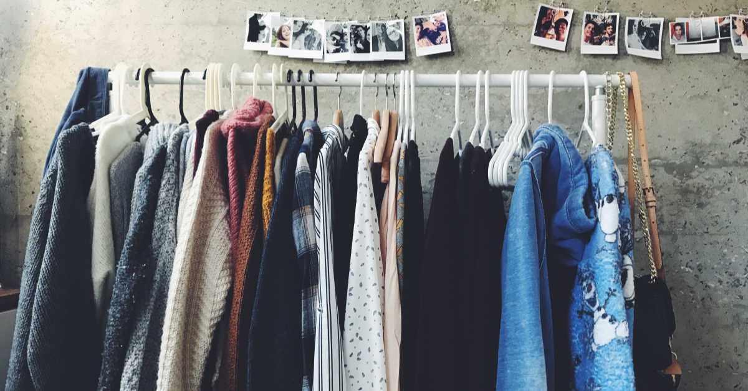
Comparing the black plastic hanger at 146,104 and pixel 742,322, the more distant object is pixel 742,322.
The white metal rod at 367,81 has a depth from the camera of 109 centimetres.
Along the camera's viewing axis, pixel 457,327 is 86 centimetres out.
